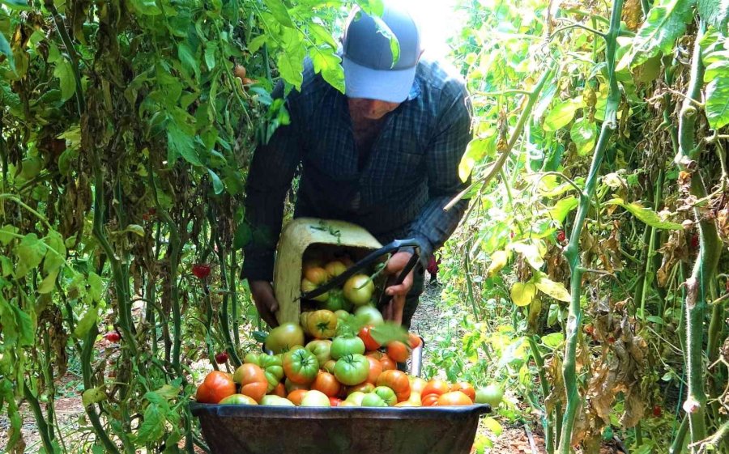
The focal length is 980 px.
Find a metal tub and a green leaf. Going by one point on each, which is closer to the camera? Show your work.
Metal tub: pixel (338, 429), depth ≈ 202.3 cm
Green leaf: pixel (645, 214), depth ≈ 183.4 cm
Comparison: 183.4 < 202.3
Answer: green leaf
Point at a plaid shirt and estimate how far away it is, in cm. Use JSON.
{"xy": [381, 180], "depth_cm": 274.3}
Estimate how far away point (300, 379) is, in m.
2.200
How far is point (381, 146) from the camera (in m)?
2.689
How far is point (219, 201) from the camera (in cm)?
238.9
